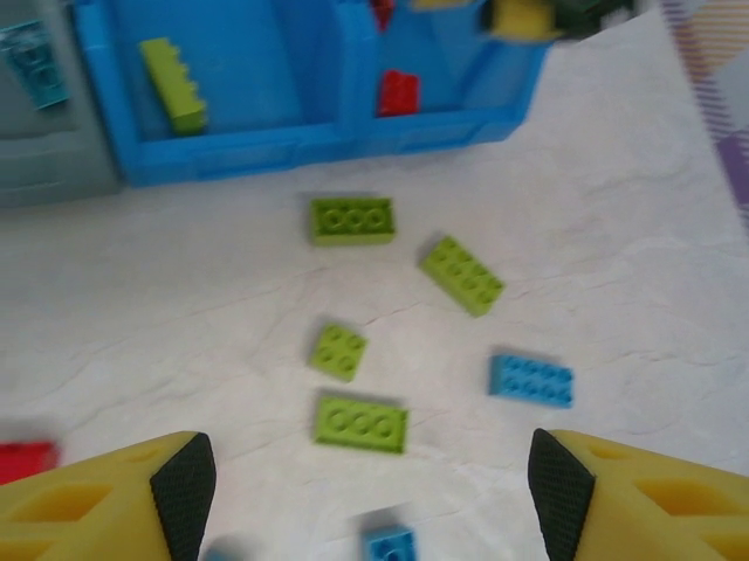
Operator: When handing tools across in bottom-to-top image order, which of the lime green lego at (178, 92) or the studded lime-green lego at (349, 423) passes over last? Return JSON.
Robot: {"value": "the lime green lego"}
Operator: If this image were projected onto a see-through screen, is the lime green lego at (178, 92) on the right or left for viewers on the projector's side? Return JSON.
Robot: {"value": "left"}
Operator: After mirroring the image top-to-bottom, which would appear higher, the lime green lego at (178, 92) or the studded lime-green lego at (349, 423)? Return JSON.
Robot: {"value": "the studded lime-green lego"}
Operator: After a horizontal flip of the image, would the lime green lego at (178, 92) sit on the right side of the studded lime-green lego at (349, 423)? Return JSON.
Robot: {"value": "yes"}
